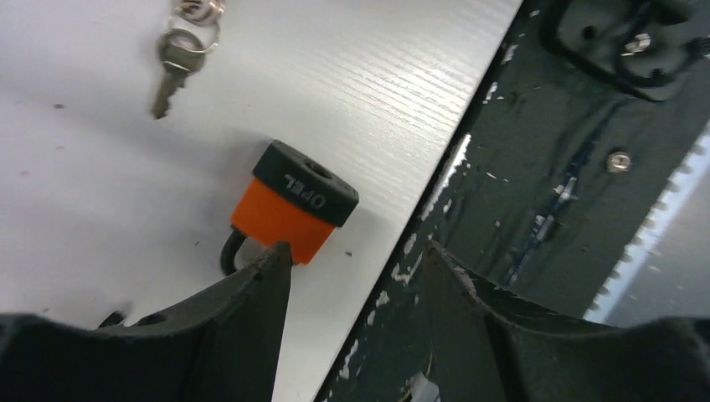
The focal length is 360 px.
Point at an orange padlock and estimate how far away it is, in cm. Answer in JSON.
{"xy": [299, 201], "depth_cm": 15.3}
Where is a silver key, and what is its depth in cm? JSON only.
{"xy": [181, 46], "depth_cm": 15.6}
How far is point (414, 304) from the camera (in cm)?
19.7
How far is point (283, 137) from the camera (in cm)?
17.0
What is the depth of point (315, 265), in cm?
18.7
